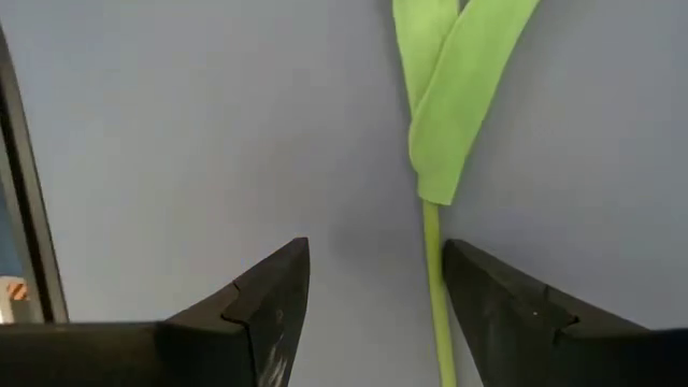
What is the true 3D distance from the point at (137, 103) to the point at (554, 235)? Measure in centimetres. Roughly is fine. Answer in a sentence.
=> The point at (137, 103) and the point at (554, 235) are 13 cm apart.
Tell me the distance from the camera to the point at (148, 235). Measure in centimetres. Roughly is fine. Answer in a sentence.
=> From the viewpoint of this photo, the point at (148, 235) is 12 cm away.
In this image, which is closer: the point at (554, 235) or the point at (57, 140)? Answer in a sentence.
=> Of the point at (57, 140) and the point at (554, 235), the one nearer the lens is the point at (554, 235).
